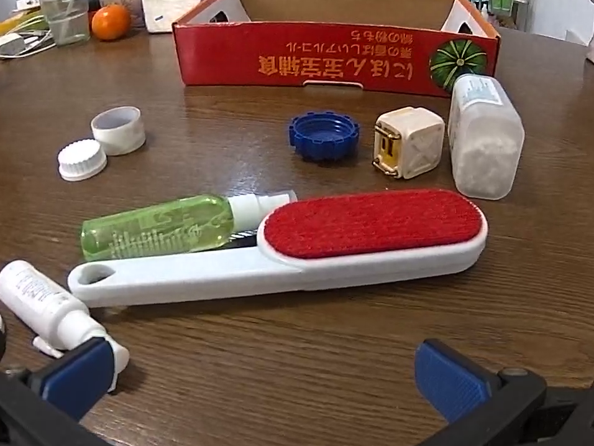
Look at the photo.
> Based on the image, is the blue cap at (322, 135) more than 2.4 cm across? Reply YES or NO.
YES
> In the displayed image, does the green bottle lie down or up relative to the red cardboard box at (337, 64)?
down
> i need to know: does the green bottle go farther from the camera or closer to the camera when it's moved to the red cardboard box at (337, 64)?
farther
